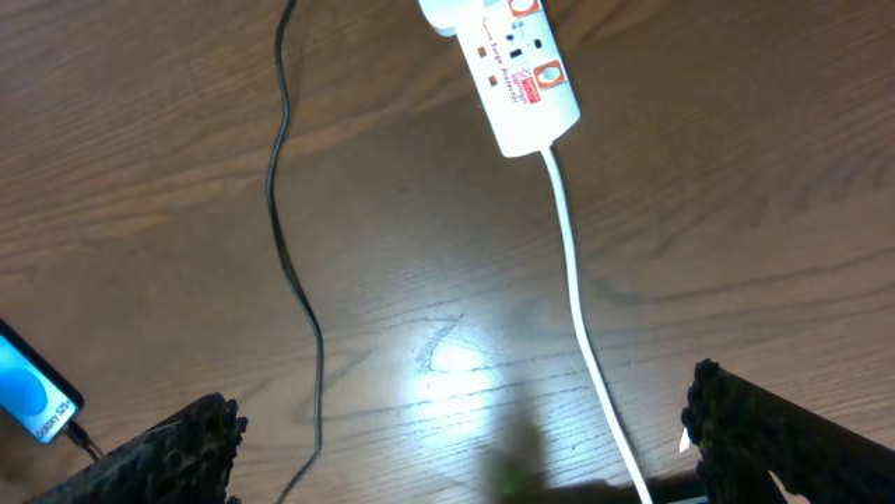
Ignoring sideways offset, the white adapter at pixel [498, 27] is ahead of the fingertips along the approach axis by 0.293 metres.
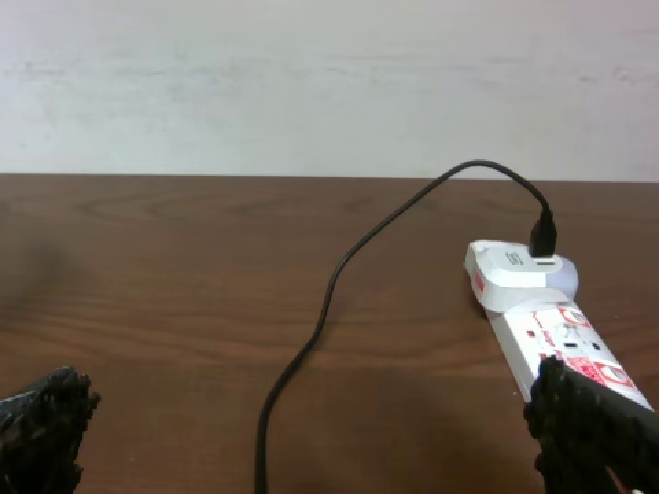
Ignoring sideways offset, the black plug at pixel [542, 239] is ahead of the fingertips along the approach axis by 0.228 metres.
